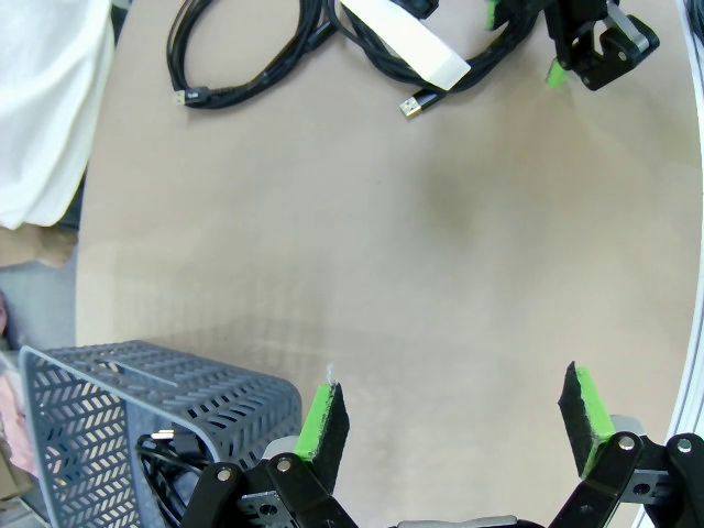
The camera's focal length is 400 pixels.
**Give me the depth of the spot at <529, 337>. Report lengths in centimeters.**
25.8

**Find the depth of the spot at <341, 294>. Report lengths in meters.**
0.295

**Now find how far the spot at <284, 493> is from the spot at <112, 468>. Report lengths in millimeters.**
384

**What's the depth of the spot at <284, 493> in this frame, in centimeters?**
8.1

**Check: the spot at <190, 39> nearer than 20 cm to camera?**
No

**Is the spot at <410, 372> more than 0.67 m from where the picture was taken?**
No

